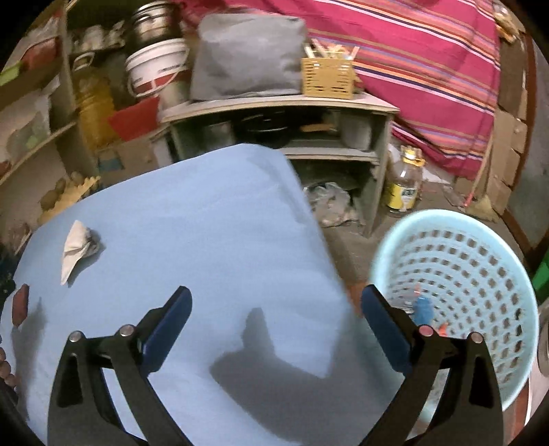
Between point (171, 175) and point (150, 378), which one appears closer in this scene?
point (150, 378)

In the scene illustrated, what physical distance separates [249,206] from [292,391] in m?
0.214

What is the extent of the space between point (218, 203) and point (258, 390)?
22.8 centimetres

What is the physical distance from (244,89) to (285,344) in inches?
29.83

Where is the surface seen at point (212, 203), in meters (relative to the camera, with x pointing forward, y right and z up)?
(0.281, -0.086, 0.030)

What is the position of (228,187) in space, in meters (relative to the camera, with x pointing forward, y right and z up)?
(0.306, -0.070, 0.056)

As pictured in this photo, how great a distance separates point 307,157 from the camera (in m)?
0.706

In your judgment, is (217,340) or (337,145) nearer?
(217,340)

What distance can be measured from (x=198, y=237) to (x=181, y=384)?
6.32 inches

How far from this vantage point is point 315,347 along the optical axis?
0.136 meters

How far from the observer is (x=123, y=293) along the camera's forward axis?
0.587 feet

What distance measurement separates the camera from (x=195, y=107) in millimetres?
649

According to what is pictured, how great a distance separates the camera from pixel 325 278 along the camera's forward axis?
181 mm

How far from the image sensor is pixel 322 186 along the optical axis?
2.783ft

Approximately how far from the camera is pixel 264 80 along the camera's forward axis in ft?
1.913

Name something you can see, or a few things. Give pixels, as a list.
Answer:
- basket (456,274)

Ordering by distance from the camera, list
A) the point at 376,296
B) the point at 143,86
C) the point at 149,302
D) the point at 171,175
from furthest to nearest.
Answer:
the point at 143,86
the point at 171,175
the point at 149,302
the point at 376,296

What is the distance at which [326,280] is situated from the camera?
0.179 metres
